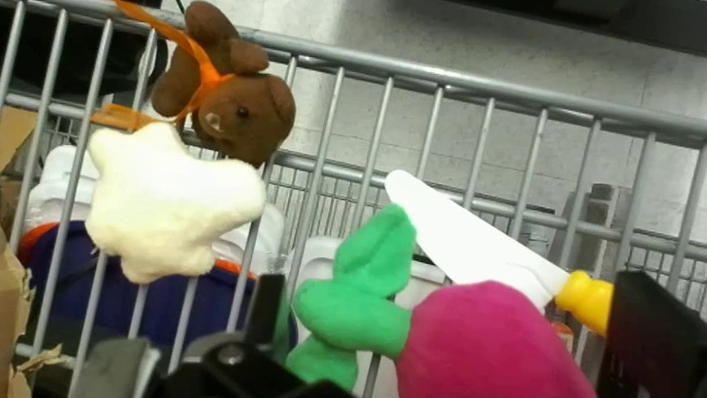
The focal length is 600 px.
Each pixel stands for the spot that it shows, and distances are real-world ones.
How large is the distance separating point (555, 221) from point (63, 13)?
0.727 ft

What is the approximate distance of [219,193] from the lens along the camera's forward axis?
220mm

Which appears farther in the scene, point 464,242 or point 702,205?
point 702,205

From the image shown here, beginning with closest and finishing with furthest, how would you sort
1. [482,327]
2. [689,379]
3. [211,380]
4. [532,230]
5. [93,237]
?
[211,380]
[689,379]
[482,327]
[93,237]
[532,230]

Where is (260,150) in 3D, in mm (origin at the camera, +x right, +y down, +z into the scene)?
(-35, -18, 227)

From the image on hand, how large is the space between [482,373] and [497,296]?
0.028m

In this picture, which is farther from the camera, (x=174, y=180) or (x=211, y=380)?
(x=174, y=180)

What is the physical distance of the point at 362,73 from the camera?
244mm

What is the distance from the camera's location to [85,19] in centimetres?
26.4

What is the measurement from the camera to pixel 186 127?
231 millimetres

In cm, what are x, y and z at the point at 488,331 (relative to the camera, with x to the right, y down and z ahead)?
(4.5, 4.4, 19.7)

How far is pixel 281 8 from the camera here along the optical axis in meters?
0.982

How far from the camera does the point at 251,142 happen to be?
0.221m

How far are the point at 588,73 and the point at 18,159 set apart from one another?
805 mm

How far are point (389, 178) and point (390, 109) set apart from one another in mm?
745

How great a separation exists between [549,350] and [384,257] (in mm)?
67

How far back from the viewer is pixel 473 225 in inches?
8.90

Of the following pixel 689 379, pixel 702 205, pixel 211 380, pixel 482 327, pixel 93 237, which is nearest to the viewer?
pixel 211 380

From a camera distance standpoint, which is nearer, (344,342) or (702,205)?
(344,342)

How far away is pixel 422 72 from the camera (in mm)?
231

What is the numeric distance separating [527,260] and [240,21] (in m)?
0.862

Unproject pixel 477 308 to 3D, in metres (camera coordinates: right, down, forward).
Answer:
(0.043, 0.038, 0.204)

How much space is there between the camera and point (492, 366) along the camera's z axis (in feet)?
0.630
